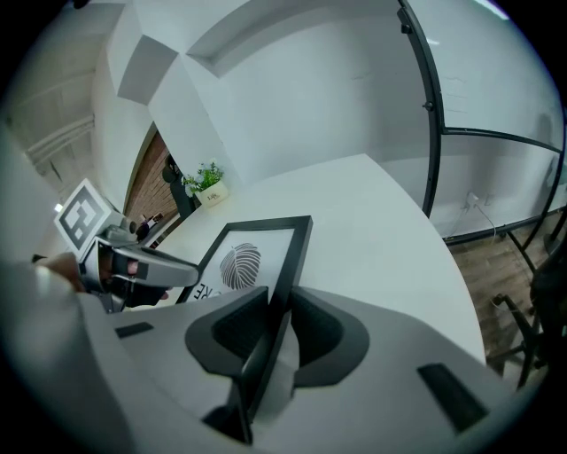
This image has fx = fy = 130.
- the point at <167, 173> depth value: 774 millimeters
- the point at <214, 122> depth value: 451 millimeters
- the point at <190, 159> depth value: 588 millimeters
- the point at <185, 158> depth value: 596 millimeters
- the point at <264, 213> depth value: 303 millimeters
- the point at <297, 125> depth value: 529 millimeters
